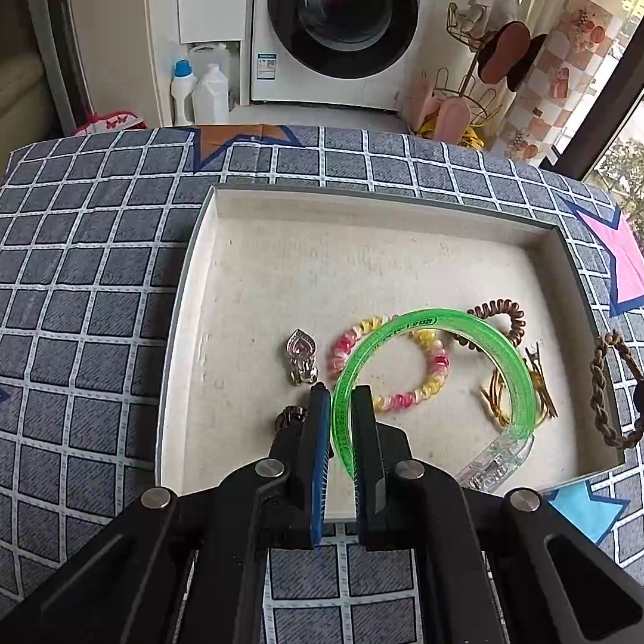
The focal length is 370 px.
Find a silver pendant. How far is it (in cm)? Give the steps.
Location: (300, 354)
Edges: (298, 328), (302, 383)
Span in pixels = sqrt((302 - 298)^2 + (383 - 328)^2) = 55 px
Physical span ≈ 3.3 cm
Depth = focal length * physical span / span in pixels = 370 * 3.3 / 55 = 22.2 cm
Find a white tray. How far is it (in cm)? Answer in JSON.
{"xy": [338, 259], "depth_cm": 26.2}
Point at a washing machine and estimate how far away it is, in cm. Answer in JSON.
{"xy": [344, 2], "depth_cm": 82.2}
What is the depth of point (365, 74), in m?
0.977
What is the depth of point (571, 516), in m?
0.191
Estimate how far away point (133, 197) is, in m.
0.269
